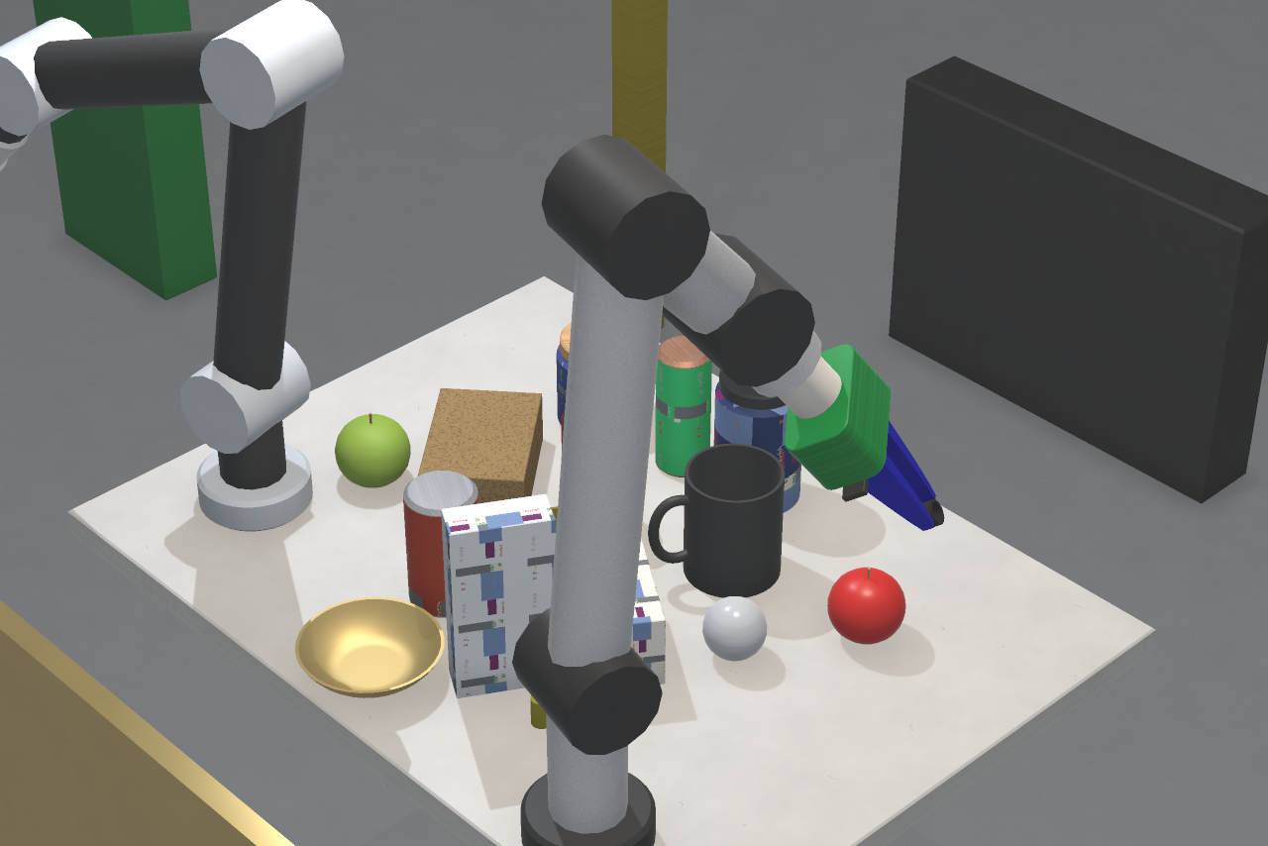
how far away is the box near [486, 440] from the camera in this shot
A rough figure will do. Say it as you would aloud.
two hundred fifty-three centimetres

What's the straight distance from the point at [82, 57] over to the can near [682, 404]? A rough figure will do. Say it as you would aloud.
sixty-three centimetres

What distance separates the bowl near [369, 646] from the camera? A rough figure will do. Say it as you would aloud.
two hundred thirty-six centimetres

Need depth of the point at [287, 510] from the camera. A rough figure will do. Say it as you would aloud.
two hundred fifty centimetres

